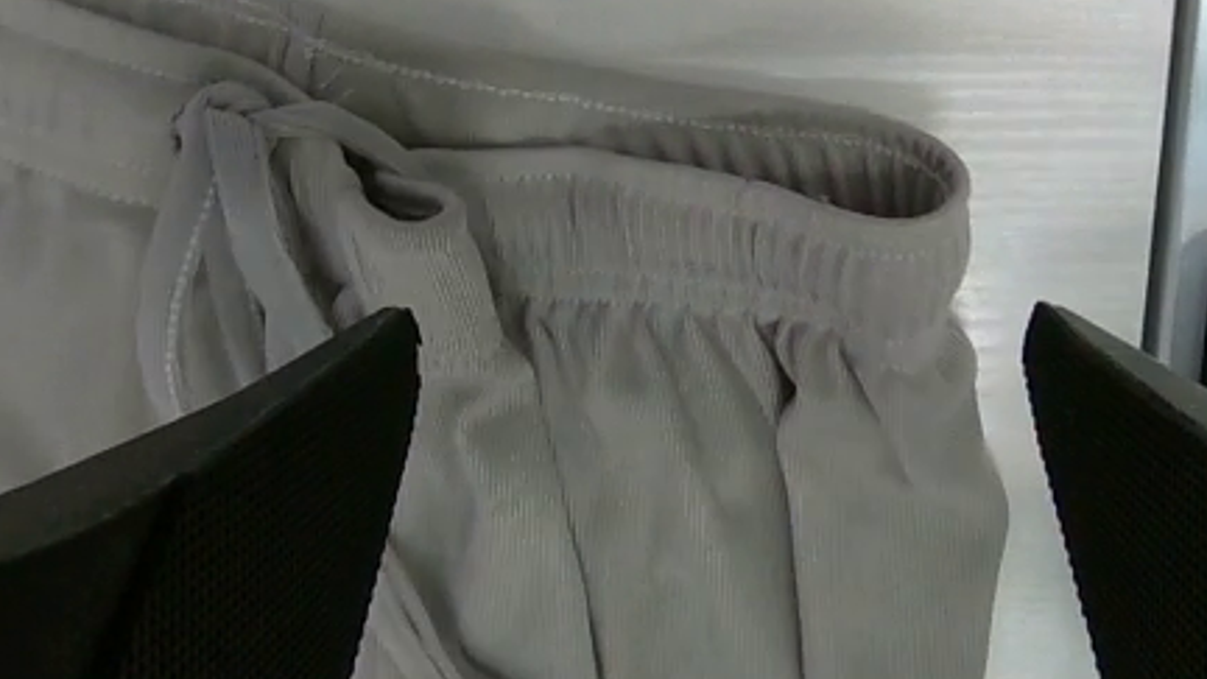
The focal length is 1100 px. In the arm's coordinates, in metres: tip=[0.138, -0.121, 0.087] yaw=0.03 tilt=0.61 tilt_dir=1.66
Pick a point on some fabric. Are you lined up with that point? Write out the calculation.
Fabric: at (683, 616)
Where the gripper would land if lowered vertically: (732, 205)
Gap right in the image ≈ -0.012 m
Gap up in the image ≈ -0.100 m
Image right, in the arm's axes = (cos(yaw), sin(yaw)) = (cos(0.03), sin(0.03)) = (1.000, 0.030)
Image up, in the arm's axes = (-sin(yaw), cos(yaw)) = (-0.030, 1.000)
Move = gap right · image right + gap up · image up = -0.012 · (1.000, 0.030) + (-0.100) · (-0.030, 1.000) = (-0.009, -0.100) m
New position = tip + move = (0.138, -0.121) + (-0.009, -0.100) = (0.129, -0.221) m
Distance to move = √((-0.009)² + (-0.100)²) = 0.100 m
Lined up (within 0.02 m)? 0.100 ≥ 0.02, so no
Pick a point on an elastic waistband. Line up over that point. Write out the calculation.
Elastic waistband: at (43, 48)
Where the gripper would land if lowered vertically: (732, 205)
Gap right in the image ≈ -0.131 m
Gap up in the image ≈ 0.031 m
Image right, in the arm's axes = (cos(yaw), sin(yaw)) = (cos(0.03), sin(0.03)) = (1.000, 0.030)
Image up, in the arm's axes = (-sin(yaw), cos(yaw)) = (-0.030, 1.000)
Move = gap right · image right + gap up · image up = -0.131 · (1.000, 0.030) + 0.031 · (-0.030, 1.000) = (-0.132, 0.027) m
New position = tip + move = (0.138, -0.121) + (-0.132, 0.027) = (0.006, -0.094) m
Distance to move = √((-0.132)² + 0.027²) = 0.135 m
Lined up before moving (within 0.02 m)? 0.135 ≥ 0.02, so no
